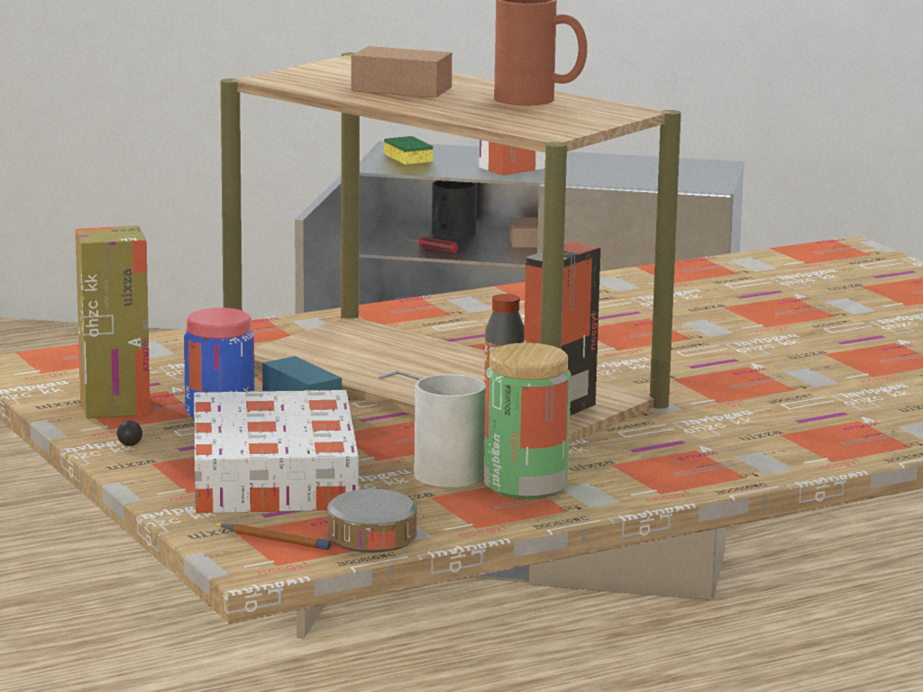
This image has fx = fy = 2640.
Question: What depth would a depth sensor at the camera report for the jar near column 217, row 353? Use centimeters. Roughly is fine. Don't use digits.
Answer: two hundred eighty centimetres

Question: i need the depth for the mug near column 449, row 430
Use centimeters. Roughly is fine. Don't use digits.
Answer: two hundred sixty-four centimetres

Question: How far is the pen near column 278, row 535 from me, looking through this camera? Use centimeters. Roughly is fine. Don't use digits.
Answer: two hundred fifty-one centimetres

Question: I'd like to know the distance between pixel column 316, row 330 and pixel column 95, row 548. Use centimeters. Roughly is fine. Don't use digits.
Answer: one hundred seventy-eight centimetres

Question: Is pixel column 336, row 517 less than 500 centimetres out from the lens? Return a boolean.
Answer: true

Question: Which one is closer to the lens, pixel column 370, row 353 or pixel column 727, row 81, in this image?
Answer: pixel column 370, row 353

